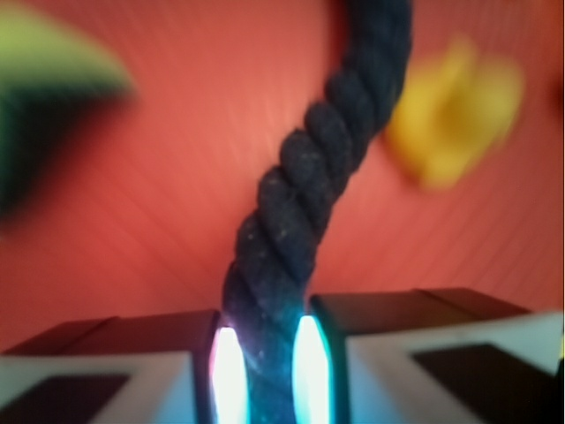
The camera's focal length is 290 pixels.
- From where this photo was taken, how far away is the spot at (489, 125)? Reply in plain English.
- It's about 3.7in away.
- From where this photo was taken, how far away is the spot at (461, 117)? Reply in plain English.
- It's about 3.8in away.
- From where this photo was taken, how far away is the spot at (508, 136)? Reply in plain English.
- It's about 4.6in away.
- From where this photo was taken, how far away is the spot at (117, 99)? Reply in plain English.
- It's about 4.1in away.
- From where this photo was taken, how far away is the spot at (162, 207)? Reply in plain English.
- It's about 4.3in away.
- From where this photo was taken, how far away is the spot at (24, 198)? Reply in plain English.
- It's about 4.1in away.
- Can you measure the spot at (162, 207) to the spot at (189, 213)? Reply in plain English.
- Around 0.4in.
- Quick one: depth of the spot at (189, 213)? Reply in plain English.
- The depth is 4.3in.
